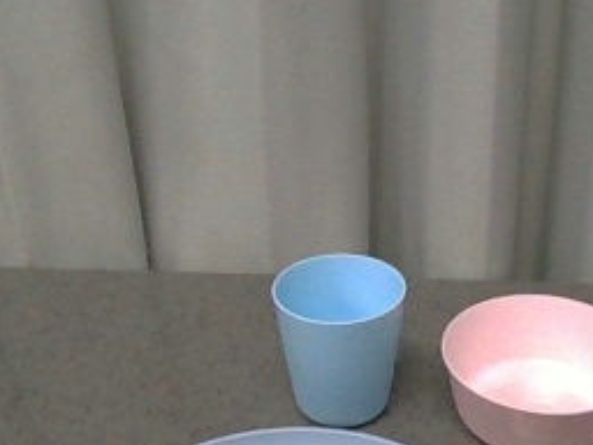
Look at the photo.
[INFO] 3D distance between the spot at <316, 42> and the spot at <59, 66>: 17.8 cm
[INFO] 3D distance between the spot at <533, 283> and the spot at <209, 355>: 25.8 cm
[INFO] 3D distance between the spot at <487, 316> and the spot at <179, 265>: 26.9 cm
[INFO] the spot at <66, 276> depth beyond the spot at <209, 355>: 10.6 cm
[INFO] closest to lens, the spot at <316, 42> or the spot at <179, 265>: the spot at <316, 42>
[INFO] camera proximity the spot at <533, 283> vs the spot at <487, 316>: the spot at <487, 316>
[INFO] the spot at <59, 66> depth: 65.4 cm
